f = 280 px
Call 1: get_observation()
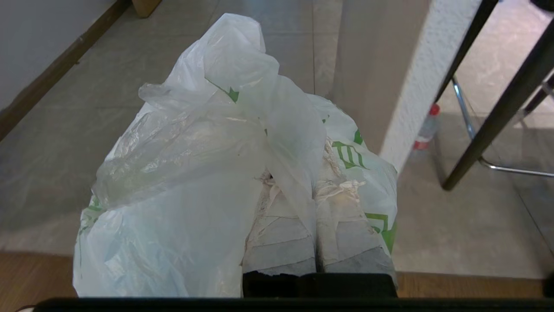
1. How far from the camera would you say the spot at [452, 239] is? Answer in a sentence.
In camera coordinates, the spot at [452, 239] has a depth of 76.4cm.
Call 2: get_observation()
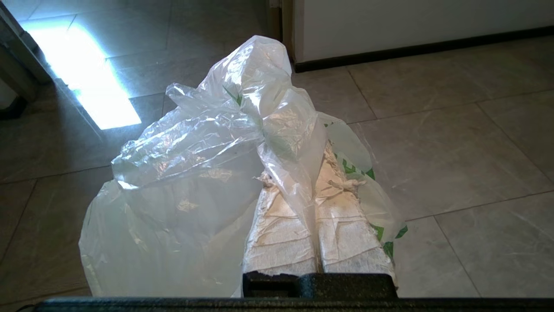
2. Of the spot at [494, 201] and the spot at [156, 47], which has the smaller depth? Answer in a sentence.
From the camera's viewpoint, the closer of the spot at [494, 201] and the spot at [156, 47] is the spot at [494, 201].
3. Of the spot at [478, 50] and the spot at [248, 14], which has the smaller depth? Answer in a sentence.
When the spot at [478, 50] and the spot at [248, 14] are compared by distance to the camera, the closer is the spot at [478, 50].
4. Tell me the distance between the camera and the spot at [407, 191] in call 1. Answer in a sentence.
The spot at [407, 191] in call 1 lies at roughly 86.8cm from the camera.
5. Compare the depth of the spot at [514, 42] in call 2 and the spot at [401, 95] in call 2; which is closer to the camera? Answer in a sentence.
Comparing the spot at [514, 42] in call 2 with the spot at [401, 95] in call 2, the nearer to the camera is the spot at [401, 95] in call 2.
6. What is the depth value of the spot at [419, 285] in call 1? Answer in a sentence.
The distance from the camera to the spot at [419, 285] in call 1 is 69.4cm.
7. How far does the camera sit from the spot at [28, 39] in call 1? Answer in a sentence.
The estimated depth of the spot at [28, 39] in call 1 from the camera is 118.2cm.
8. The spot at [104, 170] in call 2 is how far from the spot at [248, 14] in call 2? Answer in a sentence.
As the crow flies, the spot at [248, 14] in call 2 to the spot at [104, 170] in call 2 is 122.0cm.
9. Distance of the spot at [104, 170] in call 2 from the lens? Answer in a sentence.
The range from the camera to the spot at [104, 170] in call 2 is 96.2cm.
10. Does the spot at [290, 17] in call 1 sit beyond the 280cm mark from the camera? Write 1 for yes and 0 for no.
0
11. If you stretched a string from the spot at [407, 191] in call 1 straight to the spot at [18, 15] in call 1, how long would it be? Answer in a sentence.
The distance separating the spot at [407, 191] in call 1 and the spot at [18, 15] in call 1 is roughly 163.8cm.
